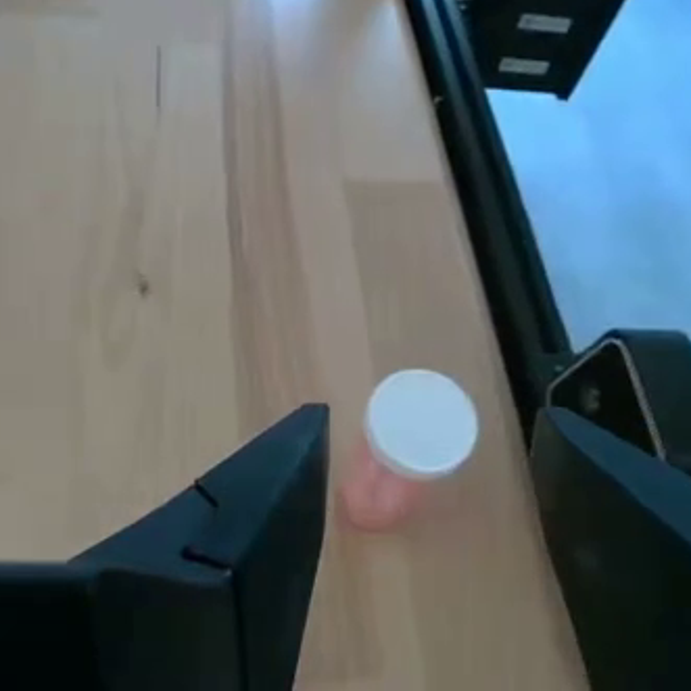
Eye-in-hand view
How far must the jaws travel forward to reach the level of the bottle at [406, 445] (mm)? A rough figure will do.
47 millimetres
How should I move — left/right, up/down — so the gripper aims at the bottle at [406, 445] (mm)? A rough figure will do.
left by 2 millimetres, down by 29 millimetres
